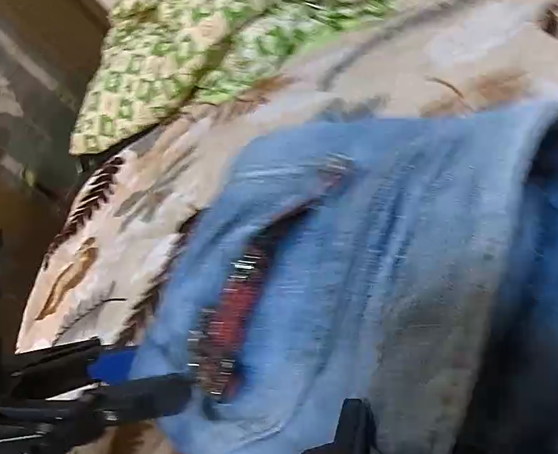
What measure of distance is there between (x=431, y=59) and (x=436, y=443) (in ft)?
1.142

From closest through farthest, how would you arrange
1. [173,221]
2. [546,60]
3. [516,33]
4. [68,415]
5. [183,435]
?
[68,415]
[183,435]
[546,60]
[516,33]
[173,221]

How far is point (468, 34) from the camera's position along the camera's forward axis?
1.130ft

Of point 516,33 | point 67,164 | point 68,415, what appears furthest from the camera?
point 67,164

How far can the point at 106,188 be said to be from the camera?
0.704 m

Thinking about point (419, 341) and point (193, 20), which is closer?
point (419, 341)

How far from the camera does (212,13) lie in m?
0.555

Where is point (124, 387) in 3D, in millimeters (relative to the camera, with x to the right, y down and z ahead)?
(-73, 68, 182)

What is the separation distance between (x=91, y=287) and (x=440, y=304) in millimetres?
515

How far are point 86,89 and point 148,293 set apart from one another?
3.334 feet

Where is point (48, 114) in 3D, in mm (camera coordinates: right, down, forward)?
(-673, -336, 1114)

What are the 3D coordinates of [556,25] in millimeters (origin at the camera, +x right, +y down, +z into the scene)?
(209, -177, 281)

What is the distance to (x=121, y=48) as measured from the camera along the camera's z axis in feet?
2.406

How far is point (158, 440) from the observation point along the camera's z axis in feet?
0.955

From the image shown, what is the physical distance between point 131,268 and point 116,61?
0.440 meters

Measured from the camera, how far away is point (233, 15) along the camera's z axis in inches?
21.67

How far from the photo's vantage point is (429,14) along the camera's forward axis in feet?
1.351

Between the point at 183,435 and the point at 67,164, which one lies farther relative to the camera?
the point at 67,164

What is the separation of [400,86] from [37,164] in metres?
1.080

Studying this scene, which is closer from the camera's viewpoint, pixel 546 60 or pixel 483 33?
pixel 546 60

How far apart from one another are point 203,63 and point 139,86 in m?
0.152

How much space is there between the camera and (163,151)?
2.042ft

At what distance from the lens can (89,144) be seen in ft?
2.525
